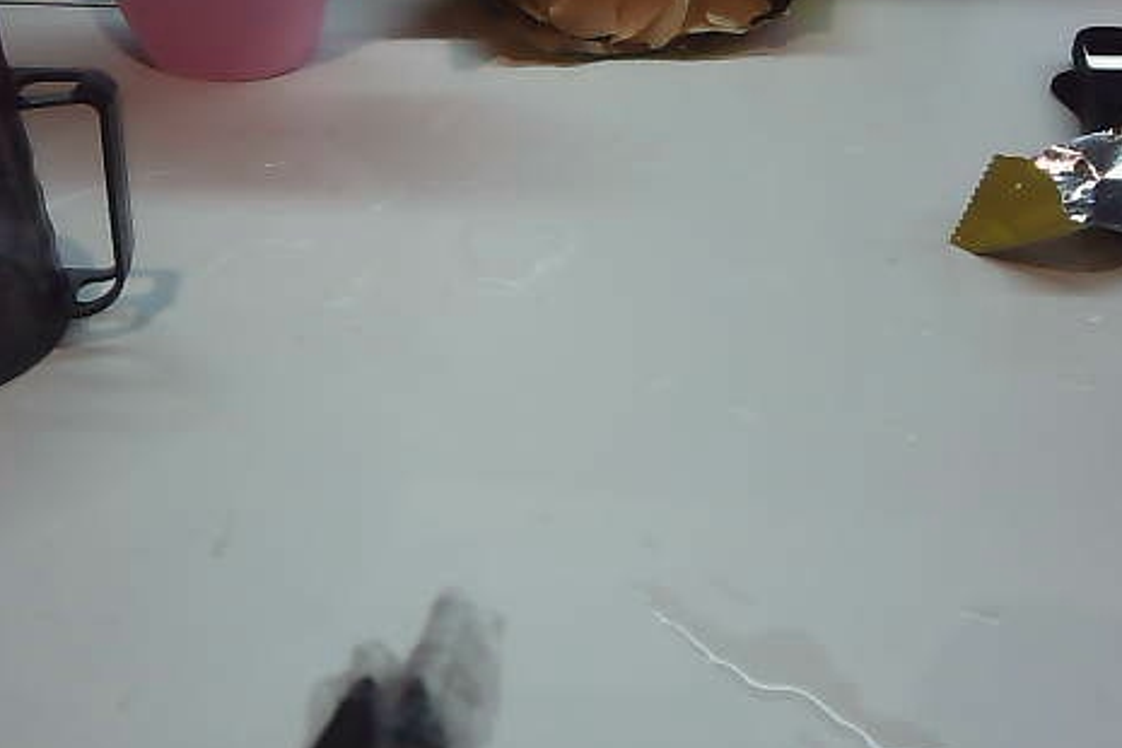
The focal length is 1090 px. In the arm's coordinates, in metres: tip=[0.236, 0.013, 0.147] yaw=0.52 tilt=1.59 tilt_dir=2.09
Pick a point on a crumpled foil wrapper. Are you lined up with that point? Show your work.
Crumpled foil wrapper: pixel (1103, 182)
Where the gripper would land, going straight down: below the picture
Error right in the picture ≈ 0.206 m
Error up in the picture ≈ 0.273 m
Picture right, in the arm's axes = (cos(yaw), sin(yaw)) = (cos(0.52), sin(0.52)) = (0.868, 0.497)
Picture up, in the arm's axes = (-sin(yaw), cos(yaw)) = (-0.497, 0.868)
Move = error right · picture right + error up · picture up = 0.206 · (0.868, 0.497) + 0.273 · (-0.497, 0.868) = (0.043, 0.339) m
Goal = tip + move = (0.236, 0.013) + (0.043, 0.339) = (0.279, 0.352) m
Distance to move = √(0.043² + 0.339²) = 0.342 m
Lined up (within 0.02 m)? 0.342 ≥ 0.02, so no
